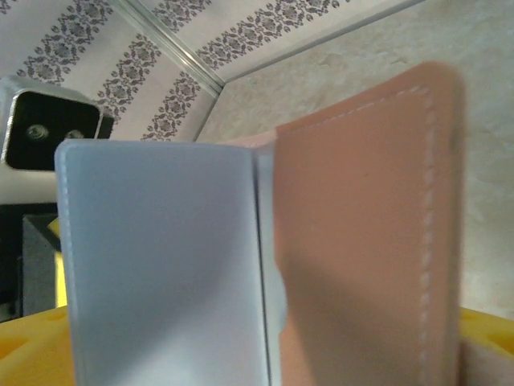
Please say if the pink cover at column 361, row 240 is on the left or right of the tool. Right.
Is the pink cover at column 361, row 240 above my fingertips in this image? Yes.
